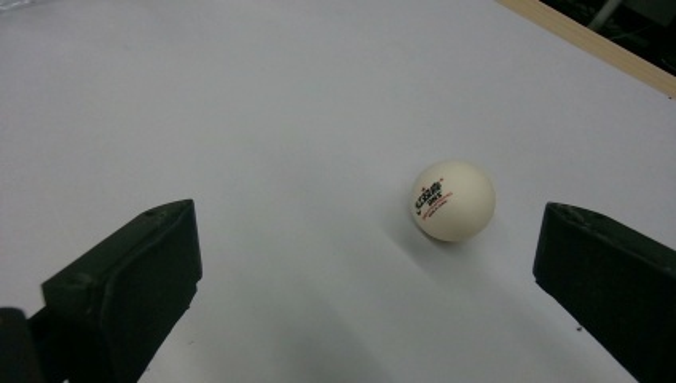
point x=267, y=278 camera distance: 15.8 centimetres.
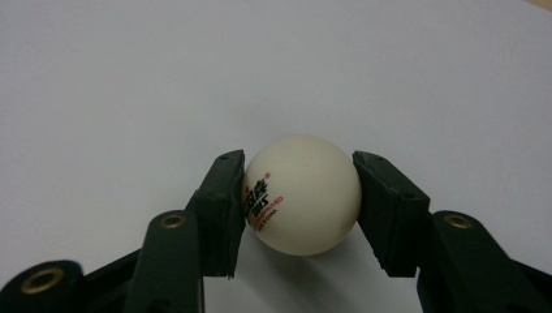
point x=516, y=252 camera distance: 11.5 centimetres.
